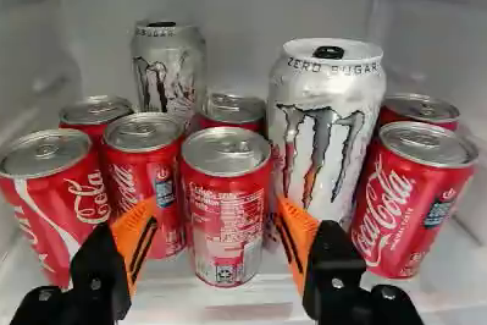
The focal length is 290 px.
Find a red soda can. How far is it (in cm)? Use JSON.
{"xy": [225, 167], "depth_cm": 15.1}
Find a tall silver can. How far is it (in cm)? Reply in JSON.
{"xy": [328, 82], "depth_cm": 16.4}
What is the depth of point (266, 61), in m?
0.39
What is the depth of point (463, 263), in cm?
22.1
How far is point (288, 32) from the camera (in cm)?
37.0
